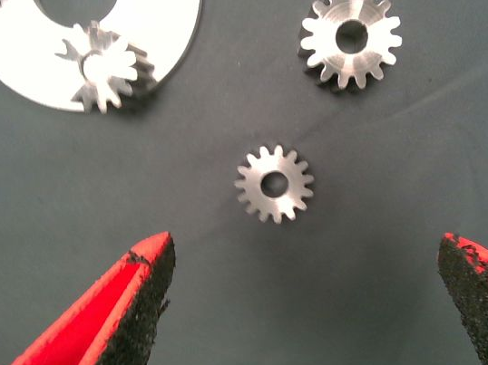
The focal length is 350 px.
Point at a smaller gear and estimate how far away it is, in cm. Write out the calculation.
Pixel: (113, 70)
Opposite edges: (91, 23), (120, 106)
Size in the image = sqrt((120 - 91)^2 + (106 - 23)^2) = 88 px
Real size ≈ 4.1 cm
Distance from the camera = focal length * real size / size in the image = 350 * 4.1 / 88 = 16.3 cm
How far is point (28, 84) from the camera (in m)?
0.20
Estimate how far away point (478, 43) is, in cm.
19.6
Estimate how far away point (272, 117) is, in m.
0.20
